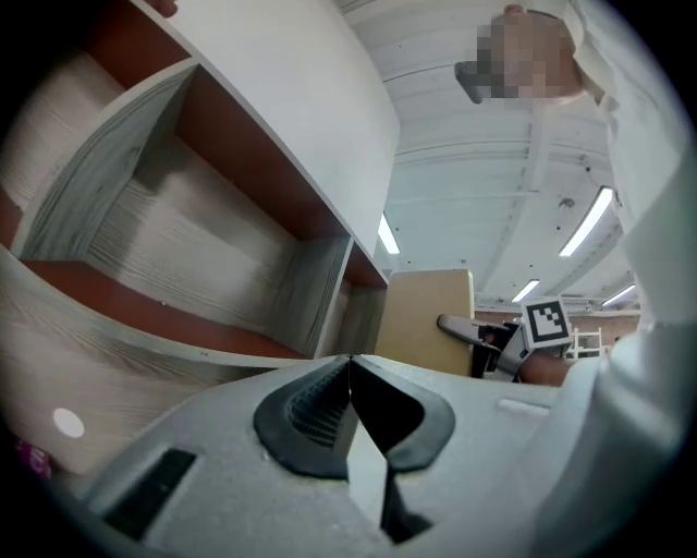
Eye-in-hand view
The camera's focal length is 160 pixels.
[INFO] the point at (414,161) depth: 149 centimeters.
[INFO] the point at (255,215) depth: 26 centimeters.
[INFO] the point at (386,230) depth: 206 centimeters.
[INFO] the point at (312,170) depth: 37 centimeters.
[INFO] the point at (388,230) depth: 205 centimeters.
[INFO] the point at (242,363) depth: 13 centimeters.
